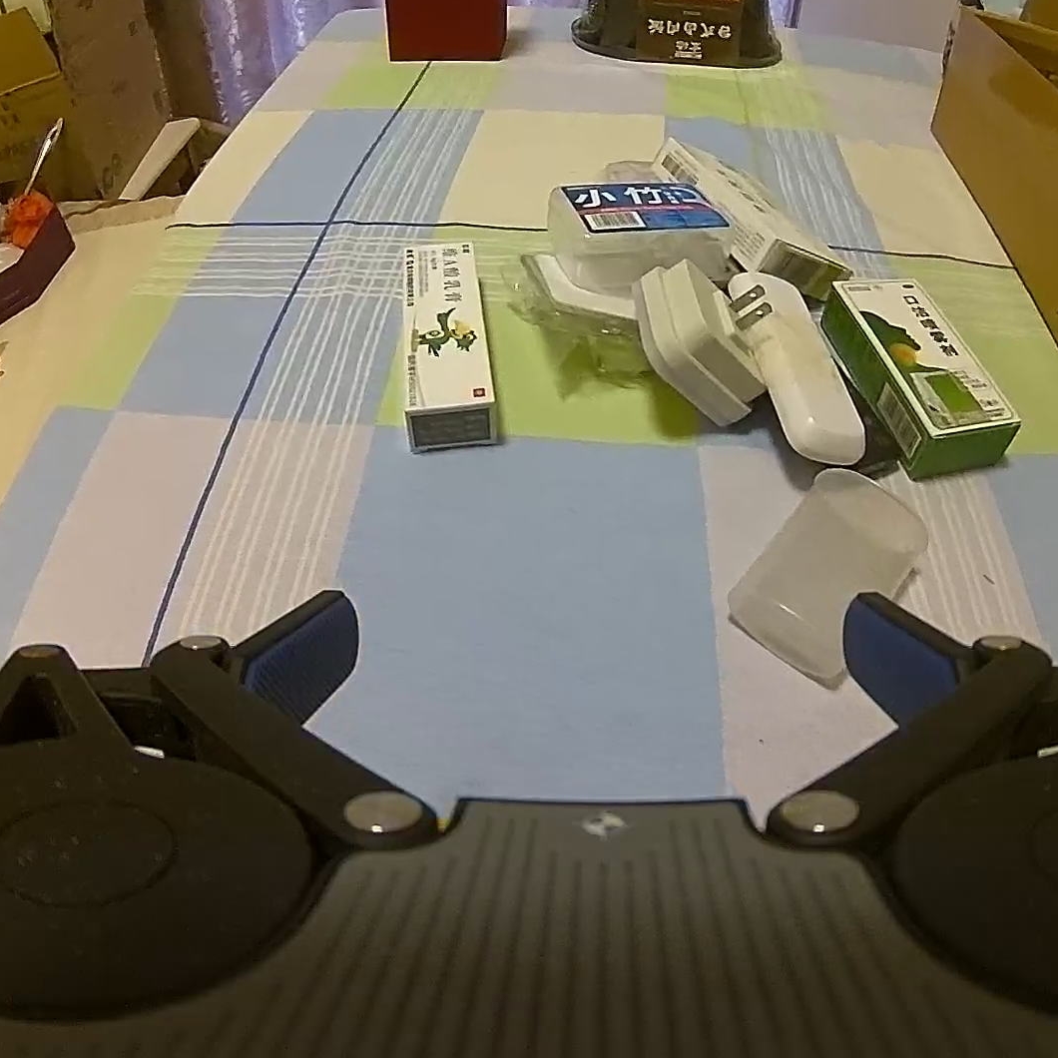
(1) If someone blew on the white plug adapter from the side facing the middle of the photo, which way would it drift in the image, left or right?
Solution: right
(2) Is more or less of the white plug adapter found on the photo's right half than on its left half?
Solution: more
